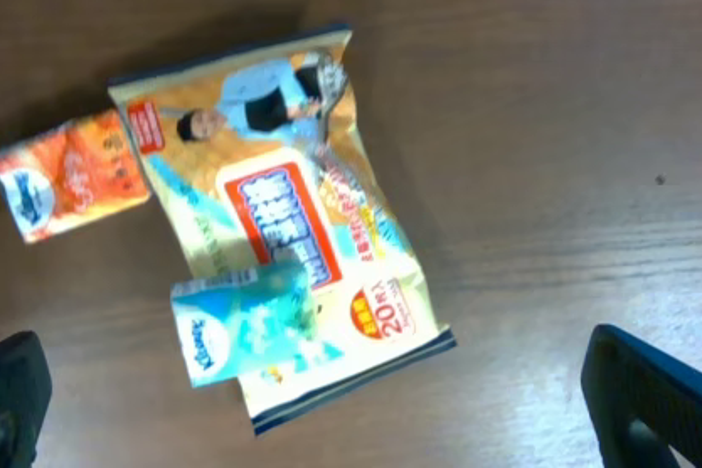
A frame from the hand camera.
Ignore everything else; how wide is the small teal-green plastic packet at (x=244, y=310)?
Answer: 7.1 cm
